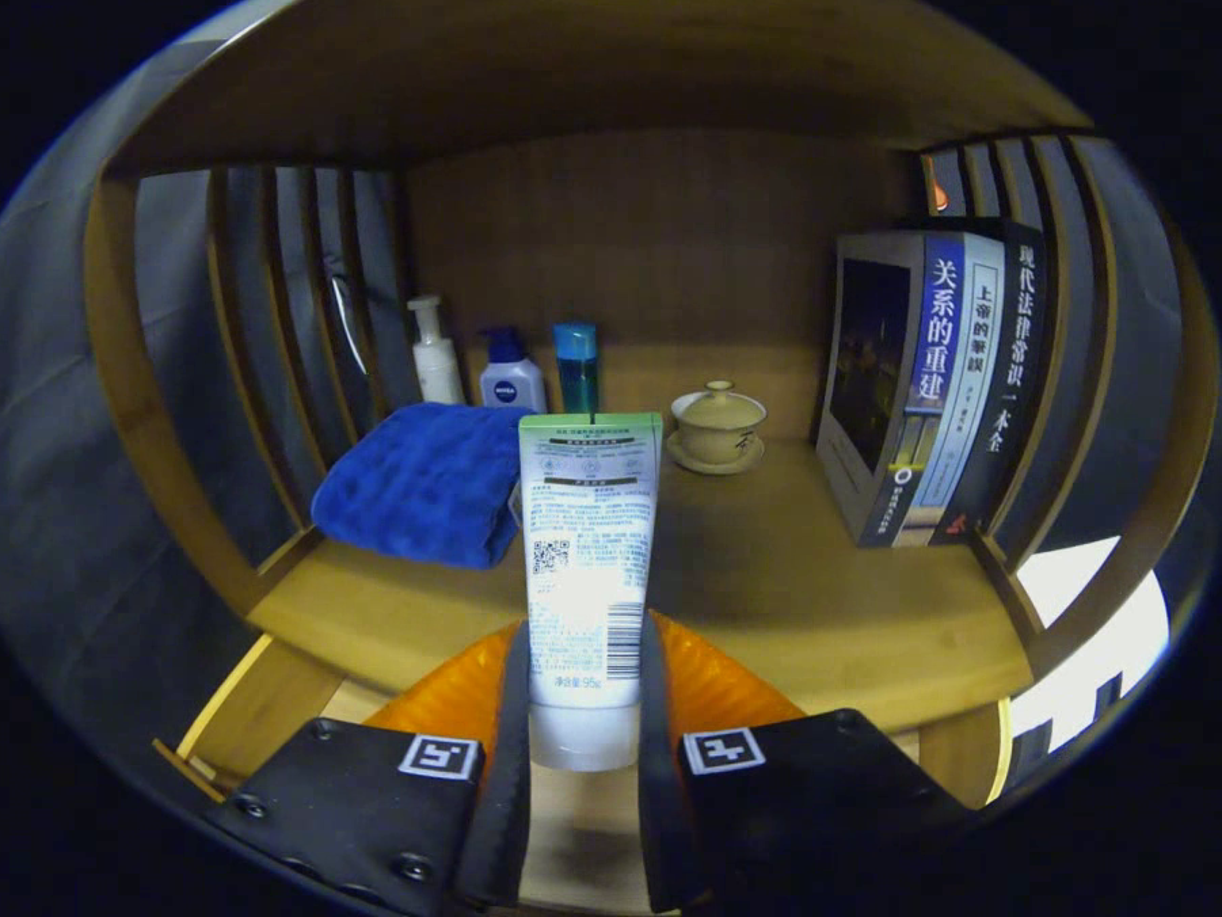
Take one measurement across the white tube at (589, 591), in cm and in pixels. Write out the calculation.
Actual span ≈ 3.5 cm
Endpoints: (526, 593), (646, 591)
Span in the image = √((646 - 526)² + (593 - 591)²) = 120 px
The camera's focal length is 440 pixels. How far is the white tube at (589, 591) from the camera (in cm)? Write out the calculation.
Depth = focal length · actual span / span in the image = 440 · 3.5 / 120 = 12.8 cm
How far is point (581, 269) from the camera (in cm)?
43.2
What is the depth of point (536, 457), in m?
0.12
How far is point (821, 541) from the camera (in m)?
0.34
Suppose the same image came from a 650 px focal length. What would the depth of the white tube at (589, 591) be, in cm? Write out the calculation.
Depth = focal length · actual span / span in the image = 650 · 3.5 / 120 = 19.0 cm
